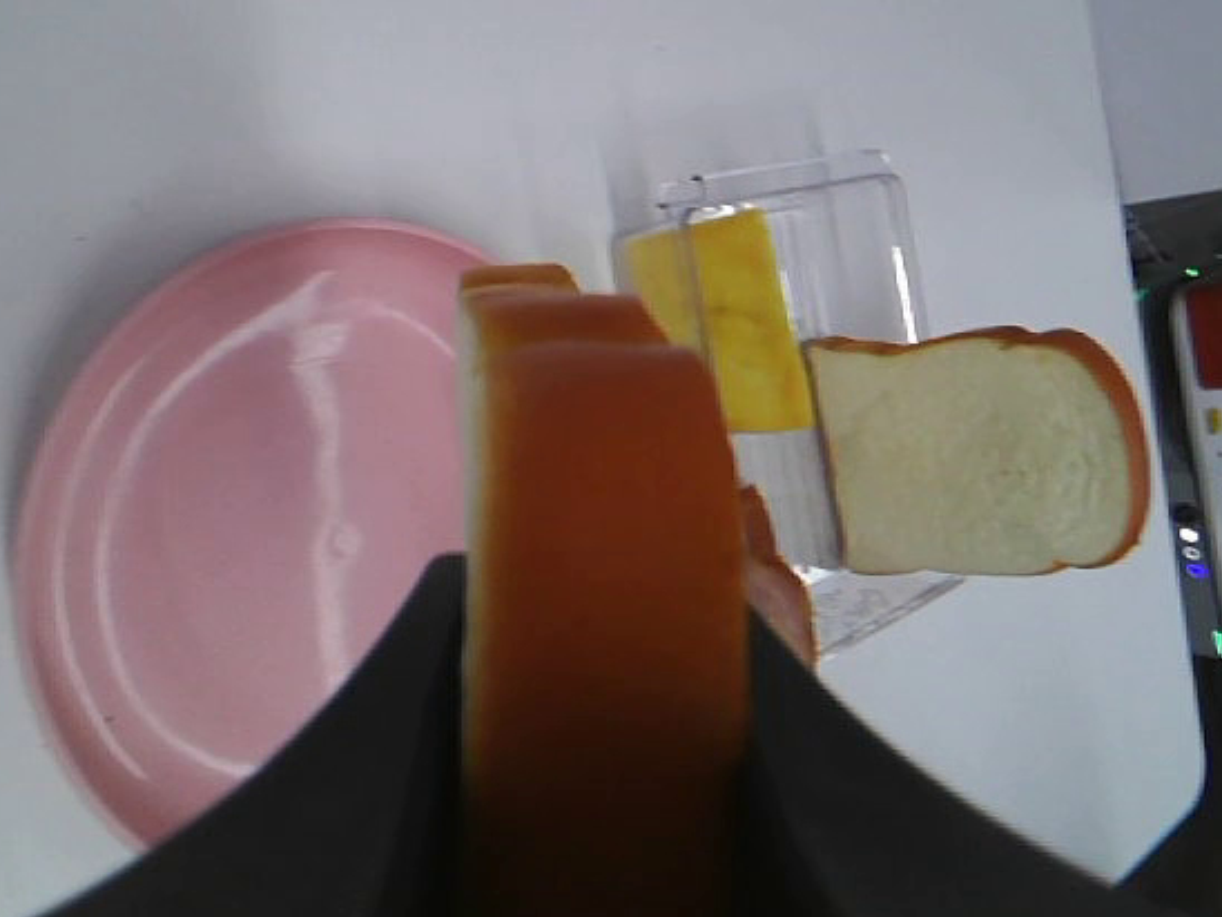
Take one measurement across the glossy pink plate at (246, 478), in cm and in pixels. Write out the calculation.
True size ≈ 18.3 cm
Opposite edges: (48, 713), (456, 243)
Apparent size = sqrt((456 - 48)^2 + (713 - 243)^2) = 622 px
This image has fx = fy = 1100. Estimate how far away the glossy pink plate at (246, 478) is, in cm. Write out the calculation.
Depth = focal length * true size / apparent size = 1100 * 18.3 / 622 = 32.4 cm
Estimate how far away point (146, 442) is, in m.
0.329
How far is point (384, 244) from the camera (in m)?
0.363
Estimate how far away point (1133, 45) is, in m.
0.664
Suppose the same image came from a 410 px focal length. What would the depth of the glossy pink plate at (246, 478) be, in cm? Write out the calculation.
Depth = focal length * true size / apparent size = 410 * 18.3 / 622 = 12.1 cm
